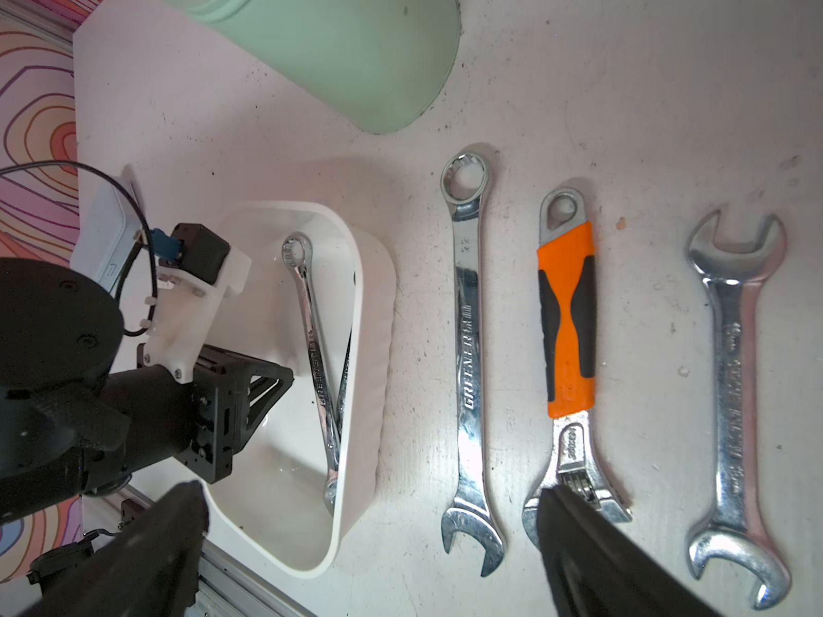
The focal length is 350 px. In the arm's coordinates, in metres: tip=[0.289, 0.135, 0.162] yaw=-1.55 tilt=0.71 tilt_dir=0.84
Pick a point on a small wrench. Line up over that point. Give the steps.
Small wrench: pixel (568, 296)
Going straight down, the gripper lands at: (510, 391)
Error right in the picture ≈ 0.034 m
Error up in the picture ≈ 0.057 m
Picture right, in the arm's axes = (cos(yaw), sin(yaw)) = (cos(-1.55), sin(-1.55)) = (0.021, -1.000)
Picture up, in the arm's axes = (-sin(yaw), cos(yaw)) = (1.000, 0.021)
Move = error right · picture right + error up · picture up = 0.034 · (0.021, -1.000) + 0.057 · (1.000, 0.021) = (0.058, -0.033) m
New position = tip + move = (0.289, 0.135) + (0.058, -0.033) = (0.347, 0.102) m
Distance to move = √(0.058² + (-0.033)²) = 0.067 m
Already lined up (within 0.02 m)? 0.067 ≥ 0.02, so no
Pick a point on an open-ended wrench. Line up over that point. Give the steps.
Open-ended wrench: pixel (468, 517)
Going straight down, the gripper lands at: (510, 391)
Error right in the picture ≈ -0.027 m
Error up in the picture ≈ -0.084 m
Picture right, in the arm's axes = (cos(yaw), sin(yaw)) = (cos(-1.55), sin(-1.55)) = (0.021, -1.000)
Picture up, in the arm's axes = (-sin(yaw), cos(yaw)) = (1.000, 0.021)
Move = error right · picture right + error up · picture up = -0.027 · (0.021, -1.000) + (-0.084) · (1.000, 0.021) = (-0.085, 0.025) m
New position = tip + move = (0.289, 0.135) + (-0.085, 0.025) = (0.204, 0.160) m
Distance to move = √((-0.085)² + 0.025²) = 0.089 m
Already lined up (within 0.02 m)? 0.089 ≥ 0.02, so no
